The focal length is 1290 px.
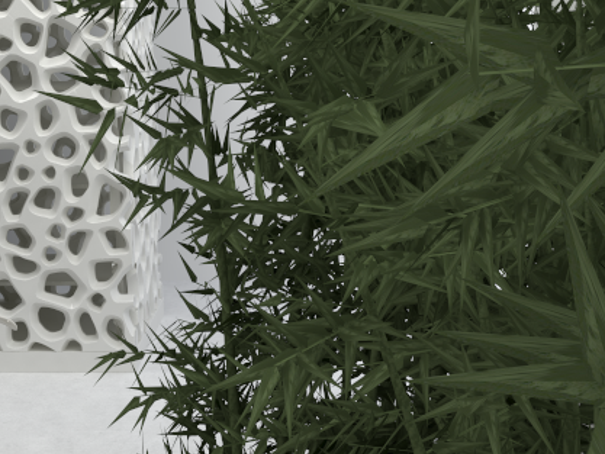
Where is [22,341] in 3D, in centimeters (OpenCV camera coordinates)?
(-136, 56, 620)

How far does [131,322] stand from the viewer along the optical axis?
6.25 metres

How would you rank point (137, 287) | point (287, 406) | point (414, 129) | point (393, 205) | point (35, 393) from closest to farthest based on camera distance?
1. point (414, 129)
2. point (287, 406)
3. point (393, 205)
4. point (35, 393)
5. point (137, 287)

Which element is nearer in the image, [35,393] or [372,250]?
[372,250]

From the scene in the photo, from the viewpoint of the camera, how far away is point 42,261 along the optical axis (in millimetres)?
6100

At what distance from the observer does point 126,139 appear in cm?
602

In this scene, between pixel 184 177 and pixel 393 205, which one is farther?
pixel 393 205

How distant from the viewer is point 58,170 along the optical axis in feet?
19.8

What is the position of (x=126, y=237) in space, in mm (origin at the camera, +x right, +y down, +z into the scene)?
(-830, 51, 6076)

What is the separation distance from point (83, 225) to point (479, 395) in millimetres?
5173

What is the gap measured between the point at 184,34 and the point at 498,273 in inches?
283

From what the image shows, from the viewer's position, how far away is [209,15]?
816 cm

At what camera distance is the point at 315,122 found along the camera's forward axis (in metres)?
1.13

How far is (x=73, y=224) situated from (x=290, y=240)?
3.02 meters

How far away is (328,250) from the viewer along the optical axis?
3.56m

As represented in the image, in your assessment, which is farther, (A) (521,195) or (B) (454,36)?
(A) (521,195)

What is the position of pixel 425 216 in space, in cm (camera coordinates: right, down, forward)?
(9, -1, 97)

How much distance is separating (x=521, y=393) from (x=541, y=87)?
0.75ft

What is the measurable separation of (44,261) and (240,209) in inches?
192

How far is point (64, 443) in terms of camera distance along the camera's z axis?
5.12 meters

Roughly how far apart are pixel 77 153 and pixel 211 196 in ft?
15.4

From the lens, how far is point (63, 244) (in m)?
6.08

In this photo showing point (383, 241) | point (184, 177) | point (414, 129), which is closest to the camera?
point (414, 129)
